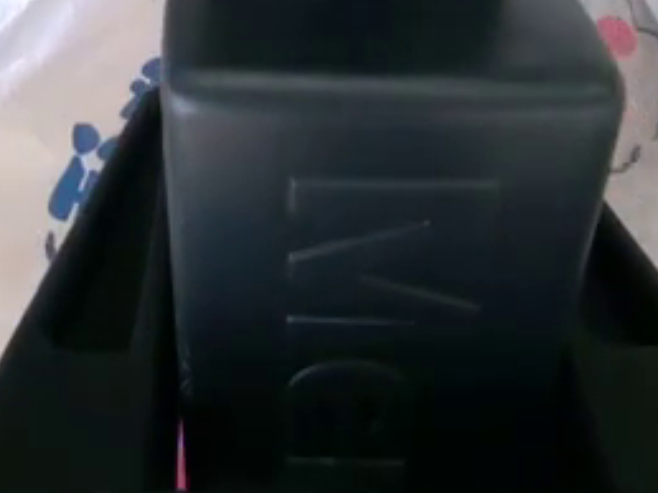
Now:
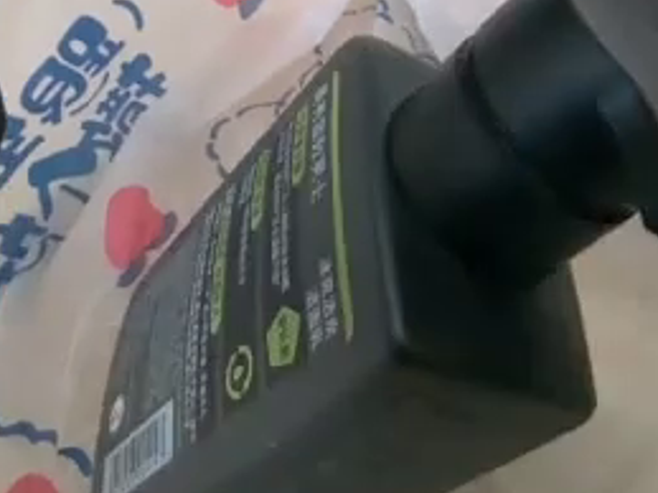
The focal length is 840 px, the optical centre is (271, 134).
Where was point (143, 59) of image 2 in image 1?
hidden
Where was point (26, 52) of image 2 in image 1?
out of view
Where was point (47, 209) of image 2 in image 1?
hidden
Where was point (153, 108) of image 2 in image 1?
hidden
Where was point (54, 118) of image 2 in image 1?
hidden
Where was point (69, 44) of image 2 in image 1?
out of view
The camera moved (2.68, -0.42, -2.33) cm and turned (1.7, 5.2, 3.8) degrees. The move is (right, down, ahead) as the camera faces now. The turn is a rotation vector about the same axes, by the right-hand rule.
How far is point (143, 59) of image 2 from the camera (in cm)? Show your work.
Match in image 1: hidden, so can't triangulate
Depth: about 24.0 cm
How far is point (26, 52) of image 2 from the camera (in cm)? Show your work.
Match in image 1: out of view, so can't triangulate
Depth: about 21.4 cm
